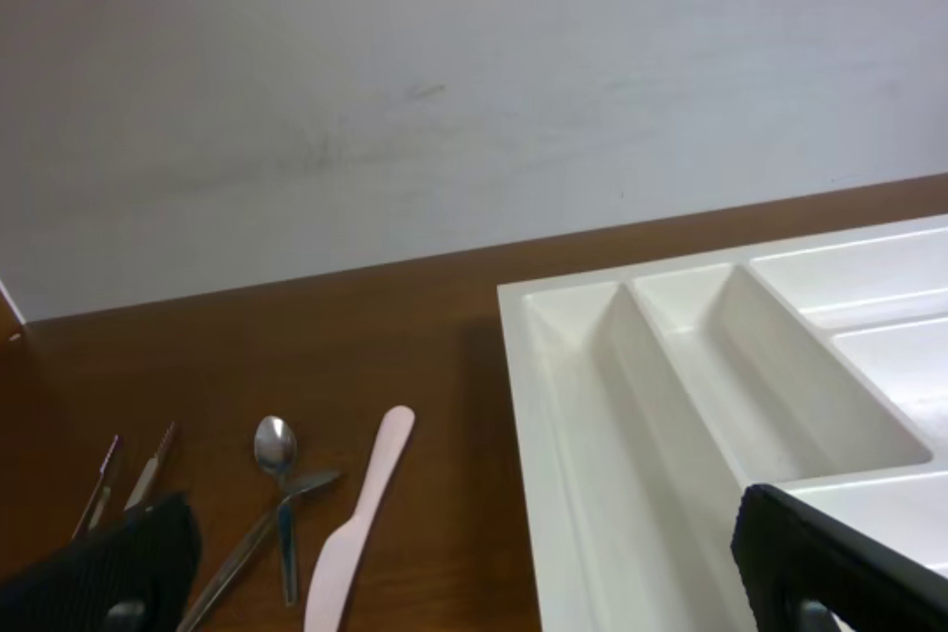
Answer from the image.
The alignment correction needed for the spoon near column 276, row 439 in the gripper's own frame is 12.7cm left and 16.2cm down.
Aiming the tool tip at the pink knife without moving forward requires 7.1cm left and 17.7cm down.
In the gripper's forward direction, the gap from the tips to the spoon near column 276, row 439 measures 22.6cm.
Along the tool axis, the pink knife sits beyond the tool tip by 13.5cm.
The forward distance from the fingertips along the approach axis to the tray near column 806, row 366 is 21.6cm.
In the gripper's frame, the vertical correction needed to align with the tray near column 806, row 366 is 10.0cm down.
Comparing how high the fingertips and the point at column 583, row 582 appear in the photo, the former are higher.
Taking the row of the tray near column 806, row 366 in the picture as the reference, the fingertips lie below it.
